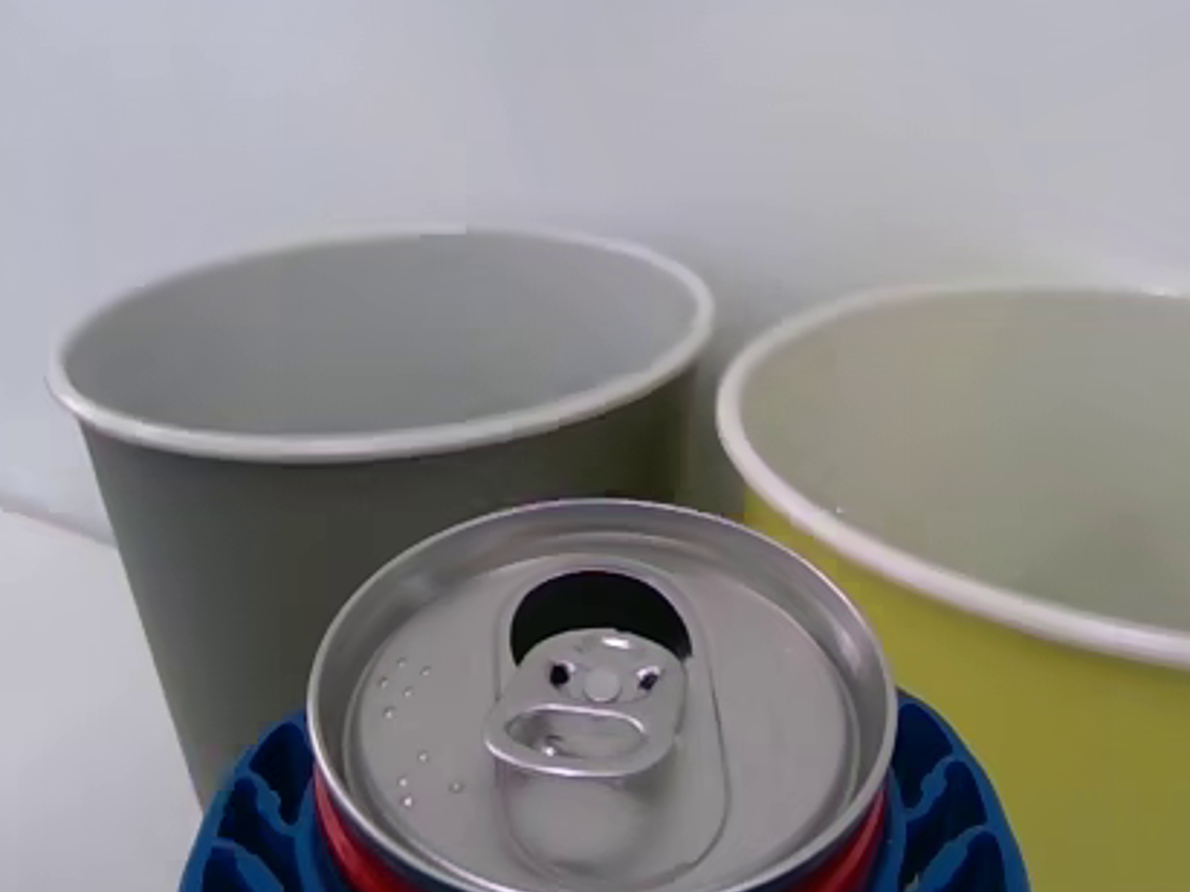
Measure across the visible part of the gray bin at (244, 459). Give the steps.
Real size ≈ 17.2 cm
Edge pixels: (124, 561), (699, 355)
Size in pixels = √((699 - 124)² + (561 - 355)²) = 611 px
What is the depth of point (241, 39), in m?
0.50
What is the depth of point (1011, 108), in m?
0.36
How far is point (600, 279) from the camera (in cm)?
42.0
